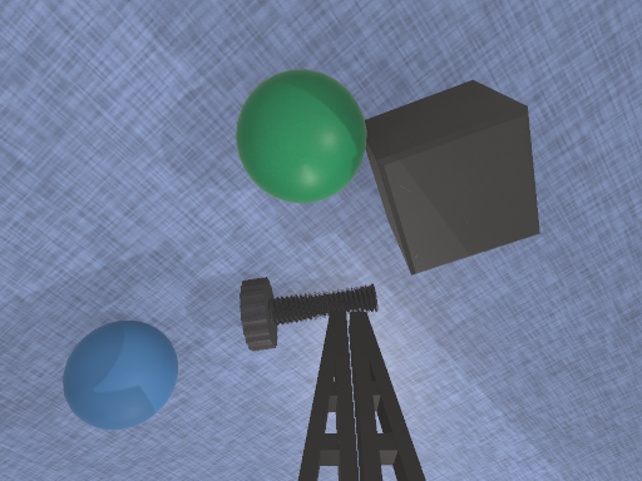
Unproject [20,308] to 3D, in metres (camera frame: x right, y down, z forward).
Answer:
(-0.128, 0.029, 0.180)

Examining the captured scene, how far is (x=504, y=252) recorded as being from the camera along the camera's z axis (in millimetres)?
181

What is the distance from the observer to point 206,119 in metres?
0.145

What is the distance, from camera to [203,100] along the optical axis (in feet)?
0.465

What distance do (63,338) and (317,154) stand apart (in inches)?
6.08

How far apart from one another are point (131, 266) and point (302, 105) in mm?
107

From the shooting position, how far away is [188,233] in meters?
0.167

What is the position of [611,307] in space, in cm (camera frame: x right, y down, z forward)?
(13.9, 3.2, 20.2)

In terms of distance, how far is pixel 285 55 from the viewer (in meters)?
0.136

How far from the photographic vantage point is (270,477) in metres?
0.255

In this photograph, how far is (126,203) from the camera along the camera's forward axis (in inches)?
6.25

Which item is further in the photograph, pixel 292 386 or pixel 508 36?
pixel 292 386

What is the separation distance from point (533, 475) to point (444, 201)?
0.805 ft

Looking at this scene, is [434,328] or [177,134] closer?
[177,134]

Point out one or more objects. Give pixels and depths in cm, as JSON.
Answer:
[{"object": "ball", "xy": [301, 135], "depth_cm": 11.1}, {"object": "cube", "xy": [454, 174], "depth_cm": 11.6}, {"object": "bolt", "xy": [292, 310], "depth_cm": 16.6}]

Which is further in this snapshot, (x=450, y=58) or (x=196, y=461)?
(x=196, y=461)

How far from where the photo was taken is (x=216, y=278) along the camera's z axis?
7.04 inches

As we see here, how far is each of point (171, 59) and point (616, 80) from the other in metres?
0.151
